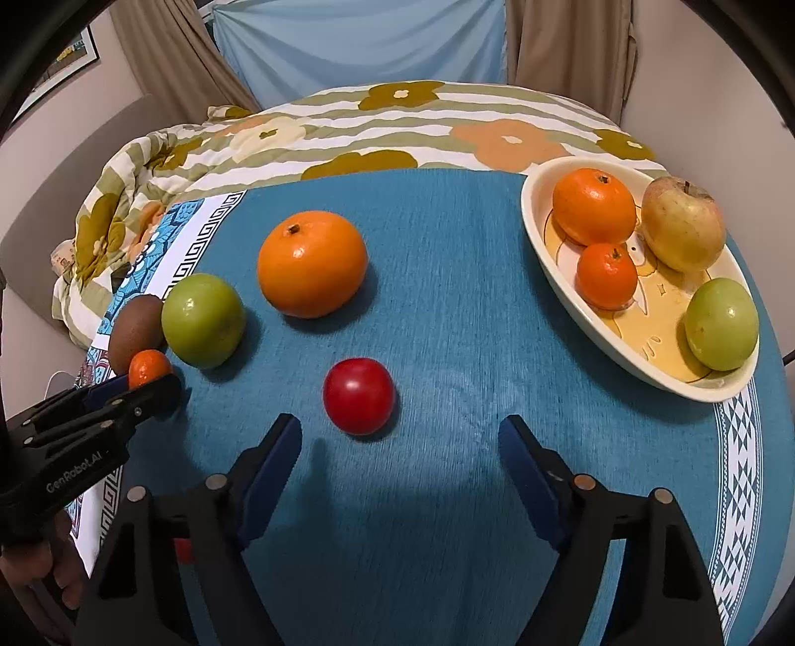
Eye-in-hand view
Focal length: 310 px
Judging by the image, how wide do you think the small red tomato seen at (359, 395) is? about 31 millimeters
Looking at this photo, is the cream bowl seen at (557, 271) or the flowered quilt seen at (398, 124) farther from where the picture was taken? the flowered quilt
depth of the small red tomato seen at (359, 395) about 119 millimeters
